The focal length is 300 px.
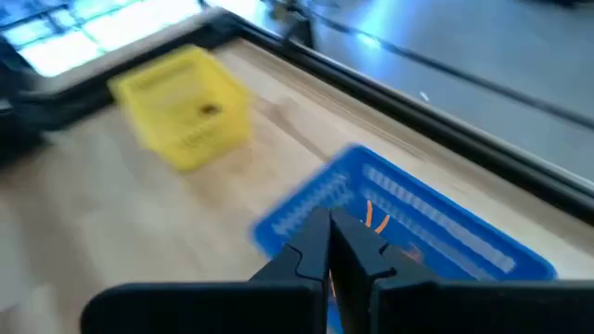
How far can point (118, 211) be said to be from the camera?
30.9 cm

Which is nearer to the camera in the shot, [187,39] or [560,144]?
[187,39]

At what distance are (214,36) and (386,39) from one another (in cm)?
181.4

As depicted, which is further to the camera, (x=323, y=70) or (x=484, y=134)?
(x=323, y=70)

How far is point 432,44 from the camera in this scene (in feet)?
6.34

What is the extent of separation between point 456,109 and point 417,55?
564mm

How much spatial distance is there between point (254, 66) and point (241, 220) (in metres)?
0.26

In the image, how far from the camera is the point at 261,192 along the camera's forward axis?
30.0 centimetres

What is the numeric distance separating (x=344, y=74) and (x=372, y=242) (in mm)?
338

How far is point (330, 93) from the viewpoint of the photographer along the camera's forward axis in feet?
1.27

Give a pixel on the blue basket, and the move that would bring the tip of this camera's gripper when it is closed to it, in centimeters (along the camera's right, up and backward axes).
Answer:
(436, 231), offset (8.9, -3.0, -11.3)

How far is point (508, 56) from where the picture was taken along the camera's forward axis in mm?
1759

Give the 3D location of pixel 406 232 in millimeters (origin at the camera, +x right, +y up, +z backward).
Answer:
(84, -53, -244)

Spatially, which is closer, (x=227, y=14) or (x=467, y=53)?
(x=227, y=14)

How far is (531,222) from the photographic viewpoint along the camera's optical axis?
0.24 m

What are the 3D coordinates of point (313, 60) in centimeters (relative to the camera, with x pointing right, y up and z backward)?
(1.5, 14.5, -41.2)

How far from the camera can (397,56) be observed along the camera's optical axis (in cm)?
187.1

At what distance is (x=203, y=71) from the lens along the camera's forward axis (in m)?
0.41
